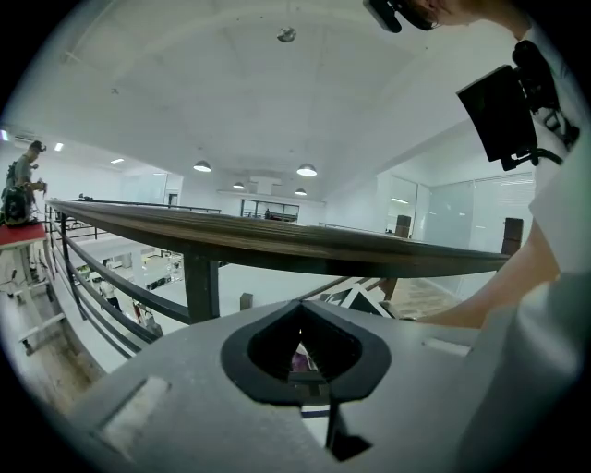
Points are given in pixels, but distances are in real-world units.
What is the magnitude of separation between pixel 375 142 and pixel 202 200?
654.7 cm

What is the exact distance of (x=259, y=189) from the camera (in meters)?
5.59

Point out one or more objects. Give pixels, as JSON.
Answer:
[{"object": "dark wooden handrail", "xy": [277, 243]}]

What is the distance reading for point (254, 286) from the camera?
1.75 metres

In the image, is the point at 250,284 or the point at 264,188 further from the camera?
the point at 264,188

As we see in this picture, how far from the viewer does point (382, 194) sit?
255.8 cm

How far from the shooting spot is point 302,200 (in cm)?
685.3

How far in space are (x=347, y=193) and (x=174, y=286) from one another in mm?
4829

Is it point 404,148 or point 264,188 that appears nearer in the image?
point 404,148

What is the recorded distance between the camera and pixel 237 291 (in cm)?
174.9

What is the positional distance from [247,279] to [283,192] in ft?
17.90

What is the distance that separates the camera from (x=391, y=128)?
1.62m

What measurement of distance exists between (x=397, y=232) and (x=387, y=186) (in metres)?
1.43

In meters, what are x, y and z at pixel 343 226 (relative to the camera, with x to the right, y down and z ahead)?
(1.542, -0.200, 4.264)

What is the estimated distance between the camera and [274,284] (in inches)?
68.81

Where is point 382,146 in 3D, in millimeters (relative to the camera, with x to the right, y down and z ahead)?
(1471, -1460, 1892)

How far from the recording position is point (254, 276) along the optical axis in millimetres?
1748

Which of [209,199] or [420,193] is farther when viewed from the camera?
[209,199]
